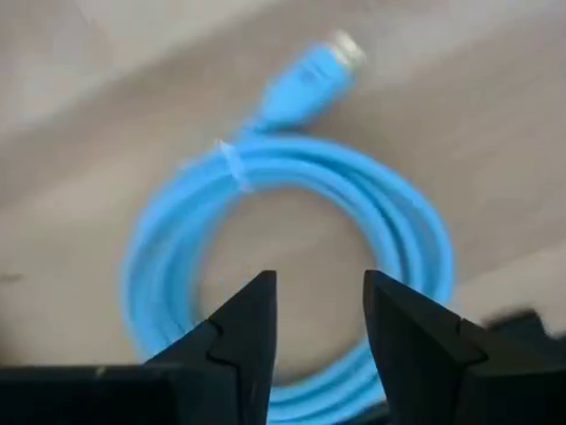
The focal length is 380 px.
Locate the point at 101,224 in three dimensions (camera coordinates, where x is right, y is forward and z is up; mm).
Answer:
(-83, 175, -6)

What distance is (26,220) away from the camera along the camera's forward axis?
0.176 meters

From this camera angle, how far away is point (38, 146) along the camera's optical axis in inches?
6.56

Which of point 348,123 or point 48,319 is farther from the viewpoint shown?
point 48,319

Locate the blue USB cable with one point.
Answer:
(291, 253)

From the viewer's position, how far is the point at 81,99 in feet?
0.527

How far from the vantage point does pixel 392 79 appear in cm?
15.4

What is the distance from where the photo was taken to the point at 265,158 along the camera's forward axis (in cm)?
15.4

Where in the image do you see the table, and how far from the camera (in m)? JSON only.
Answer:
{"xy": [515, 131], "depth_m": 0.157}

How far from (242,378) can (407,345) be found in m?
0.035

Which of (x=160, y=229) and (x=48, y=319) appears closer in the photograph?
(x=160, y=229)

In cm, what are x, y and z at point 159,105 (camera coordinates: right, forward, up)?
(-5.2, 16.0, 4.5)

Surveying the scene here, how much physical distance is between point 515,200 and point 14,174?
222 millimetres

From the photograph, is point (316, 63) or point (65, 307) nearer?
point (316, 63)

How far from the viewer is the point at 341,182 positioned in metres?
0.156

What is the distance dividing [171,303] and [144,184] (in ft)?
0.188

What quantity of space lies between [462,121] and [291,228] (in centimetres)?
8.4

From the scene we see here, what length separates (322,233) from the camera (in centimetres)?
17.1

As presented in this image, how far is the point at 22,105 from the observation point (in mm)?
162
